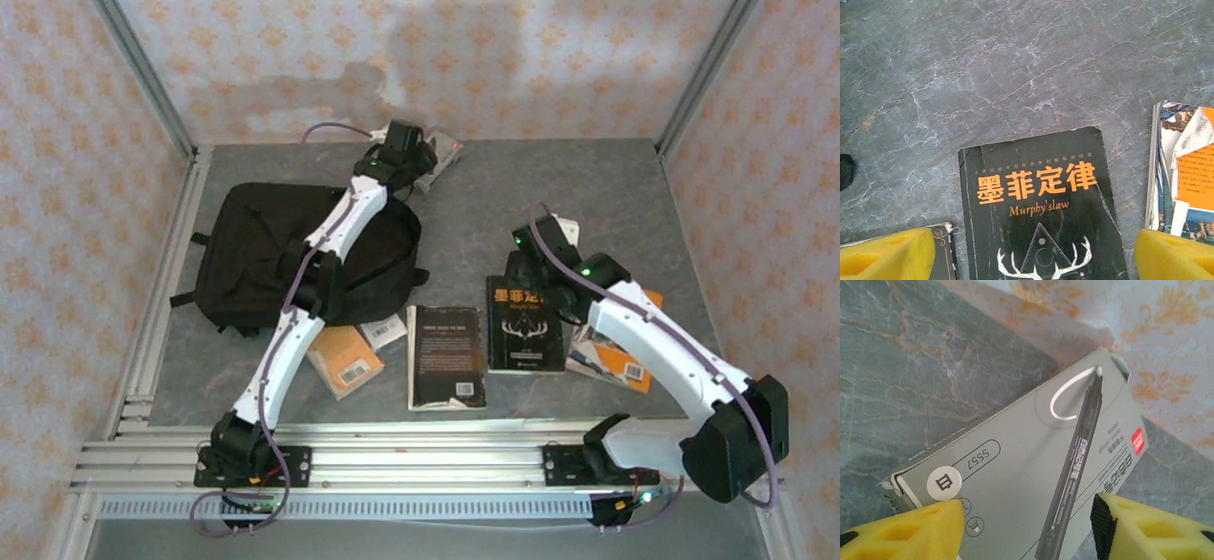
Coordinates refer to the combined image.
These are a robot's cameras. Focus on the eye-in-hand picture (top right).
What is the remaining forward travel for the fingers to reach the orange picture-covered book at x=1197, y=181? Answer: That'd be 12.8 centimeters.
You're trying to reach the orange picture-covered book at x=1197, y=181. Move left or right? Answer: I'd say right.
